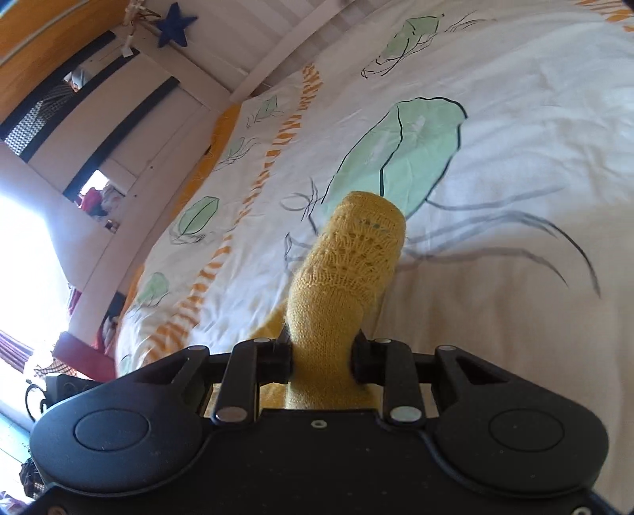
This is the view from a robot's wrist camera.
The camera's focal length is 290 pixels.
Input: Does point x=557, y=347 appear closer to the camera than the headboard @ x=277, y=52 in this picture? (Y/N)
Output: Y
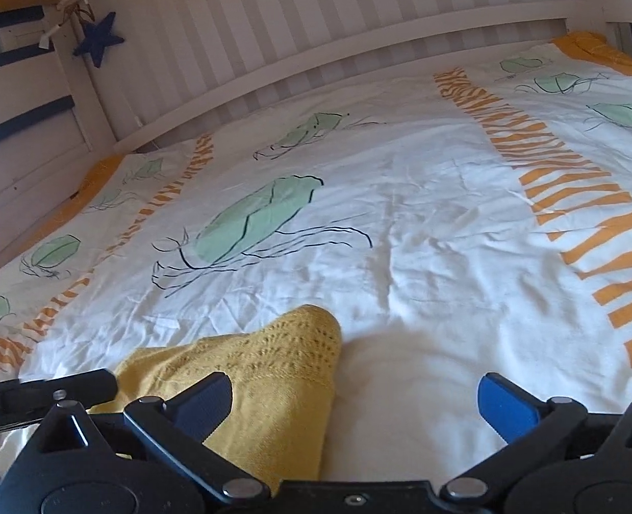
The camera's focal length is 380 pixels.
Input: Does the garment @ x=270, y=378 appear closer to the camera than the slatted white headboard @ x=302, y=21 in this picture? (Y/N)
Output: Y
